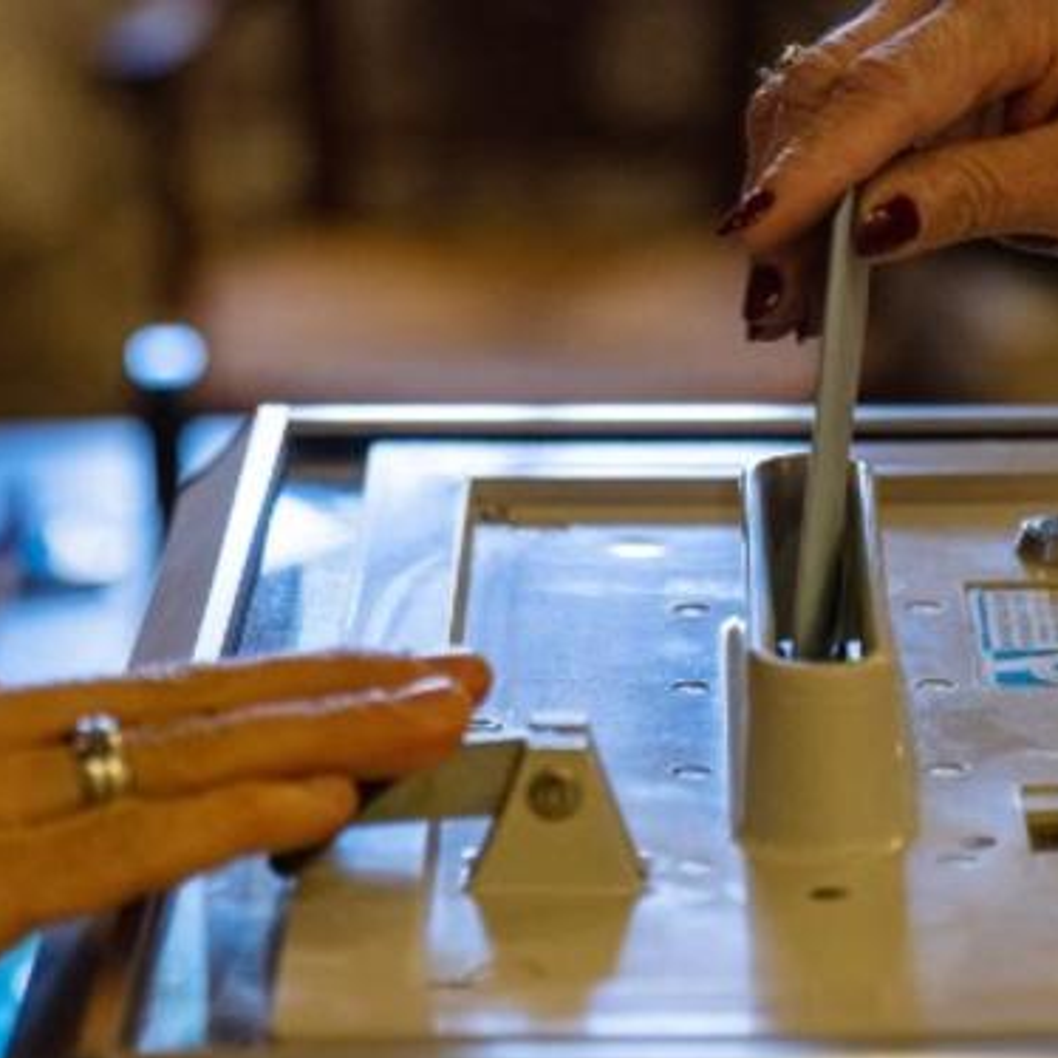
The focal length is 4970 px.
Find the true width of the ballot slot. Answer: I'd say 3.8 centimetres.
How far is it from the ballot slot @ (x=824, y=702) over to the printed sticker label @ (x=1036, y=637)? Answer: I'd say 12.2 centimetres.
